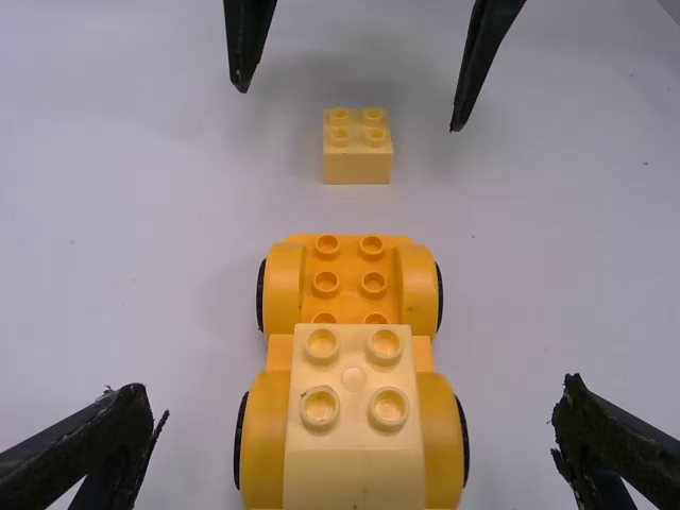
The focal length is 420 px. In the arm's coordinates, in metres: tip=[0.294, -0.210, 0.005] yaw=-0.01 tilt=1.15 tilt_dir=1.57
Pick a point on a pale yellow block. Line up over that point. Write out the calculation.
Pale yellow block: pixel (354, 469)
Spot straight below the gripper: (351, 416)
Offset right in the picture ≈ 0.000 m
Offset up in the picture ≈ -0.011 m
Picture right, in the arm's axes = (cos(yaw), sin(yaw)) = (cos(-0.01), sin(-0.01)) = (1.000, -0.010)
Picture up, in the arm's axes = (-sin(yaw), cos(yaw)) = (0.010, 1.000)
Move = offset right × picture right + offset up × picture up = 0.000 × (1.000, -0.010) + (-0.011) × (0.010, 1.000) = (0.000, -0.011) m
Goal = tip + move = (0.294, -0.210) + (0.000, -0.011) = (0.294, -0.221) m
Distance to move = √(0.000² + (-0.011)²) = 0.011 m
Already lined up (within 0.02 m)? 0.011 < 0.02, so yes
